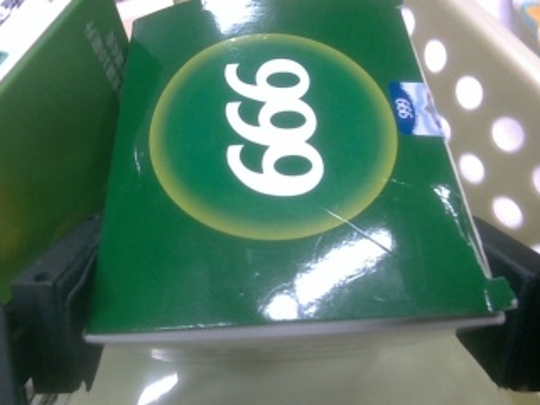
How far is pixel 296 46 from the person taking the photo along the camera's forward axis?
0.082 meters

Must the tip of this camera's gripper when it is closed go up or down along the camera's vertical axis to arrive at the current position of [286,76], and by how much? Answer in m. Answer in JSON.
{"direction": "up", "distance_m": 0.033}

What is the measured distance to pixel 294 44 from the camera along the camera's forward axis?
0.271 feet

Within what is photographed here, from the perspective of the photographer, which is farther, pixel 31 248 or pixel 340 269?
pixel 31 248

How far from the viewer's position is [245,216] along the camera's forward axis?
64mm

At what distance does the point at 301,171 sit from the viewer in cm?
6.8

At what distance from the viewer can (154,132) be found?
0.238 ft

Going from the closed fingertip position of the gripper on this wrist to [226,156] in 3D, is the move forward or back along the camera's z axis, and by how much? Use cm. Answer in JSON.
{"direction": "back", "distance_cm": 4.3}

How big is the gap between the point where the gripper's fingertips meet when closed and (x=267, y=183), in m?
0.047

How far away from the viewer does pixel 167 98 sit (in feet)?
0.250

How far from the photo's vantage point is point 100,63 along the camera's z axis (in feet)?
0.264

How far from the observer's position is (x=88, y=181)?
0.097 metres

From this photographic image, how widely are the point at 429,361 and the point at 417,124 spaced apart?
0.098m

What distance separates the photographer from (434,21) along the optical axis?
0.342 ft

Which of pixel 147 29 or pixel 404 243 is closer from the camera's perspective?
pixel 404 243

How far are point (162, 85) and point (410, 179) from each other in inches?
2.14

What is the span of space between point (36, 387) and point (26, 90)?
5.8cm

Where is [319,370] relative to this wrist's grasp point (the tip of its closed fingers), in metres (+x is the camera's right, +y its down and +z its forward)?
(0.017, 0.053, 0.019)

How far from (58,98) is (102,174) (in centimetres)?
2.3

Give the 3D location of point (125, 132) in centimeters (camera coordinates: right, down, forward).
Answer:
(-3.0, -1.4, 7.3)

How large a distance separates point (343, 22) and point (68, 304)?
0.083 metres

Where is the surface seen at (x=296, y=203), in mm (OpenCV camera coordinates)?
(4, 0, 66)

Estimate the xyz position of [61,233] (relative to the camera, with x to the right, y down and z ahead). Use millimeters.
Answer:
(-55, 8, 92)

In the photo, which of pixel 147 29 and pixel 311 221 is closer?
pixel 311 221

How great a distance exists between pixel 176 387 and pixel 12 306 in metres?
0.085
